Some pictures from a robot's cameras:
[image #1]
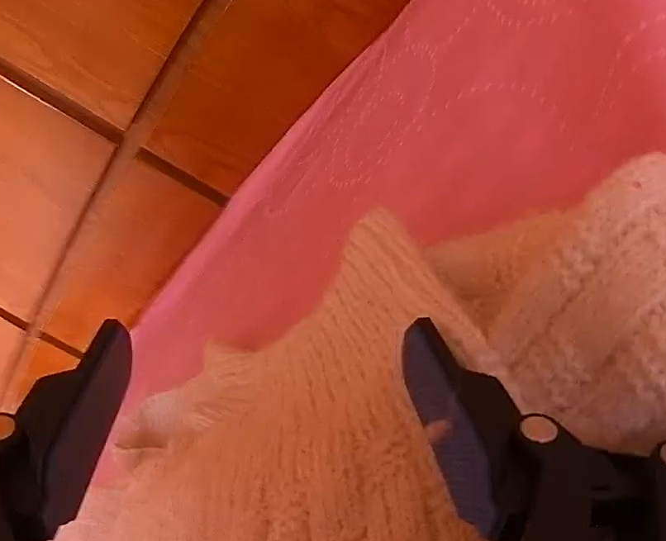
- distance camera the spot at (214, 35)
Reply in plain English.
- Its depth is about 41.5 centimetres.
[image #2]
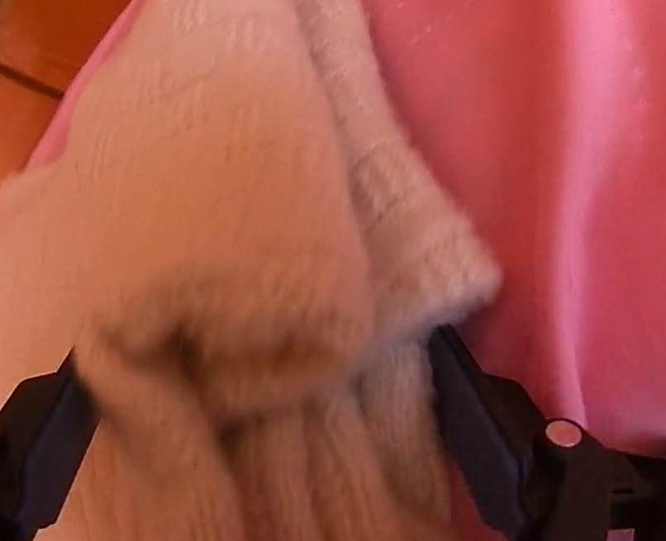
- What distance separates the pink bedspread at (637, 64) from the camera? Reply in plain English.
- Somewhere near 10.6 centimetres.
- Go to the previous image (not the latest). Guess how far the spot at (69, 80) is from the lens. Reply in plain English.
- I'd estimate 43.0 centimetres.
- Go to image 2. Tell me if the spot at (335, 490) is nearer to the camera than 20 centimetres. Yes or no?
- Yes.
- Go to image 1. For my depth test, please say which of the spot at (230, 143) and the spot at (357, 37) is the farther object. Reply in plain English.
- Looks like the spot at (230, 143).
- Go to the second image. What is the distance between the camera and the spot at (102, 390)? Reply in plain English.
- The depth is 10.1 centimetres.
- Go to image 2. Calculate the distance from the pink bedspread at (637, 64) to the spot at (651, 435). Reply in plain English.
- Looks like 8.7 centimetres.
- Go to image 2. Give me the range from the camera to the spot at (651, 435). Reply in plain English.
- I'd estimate 8.8 centimetres.
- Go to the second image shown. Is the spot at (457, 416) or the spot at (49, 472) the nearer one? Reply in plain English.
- The closer one is the spot at (49, 472).
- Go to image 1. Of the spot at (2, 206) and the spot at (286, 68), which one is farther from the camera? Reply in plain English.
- The spot at (2, 206) is further.
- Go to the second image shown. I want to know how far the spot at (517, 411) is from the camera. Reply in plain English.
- 9.1 centimetres.
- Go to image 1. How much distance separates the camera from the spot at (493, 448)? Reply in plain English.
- The spot at (493, 448) sits about 8.2 centimetres away.
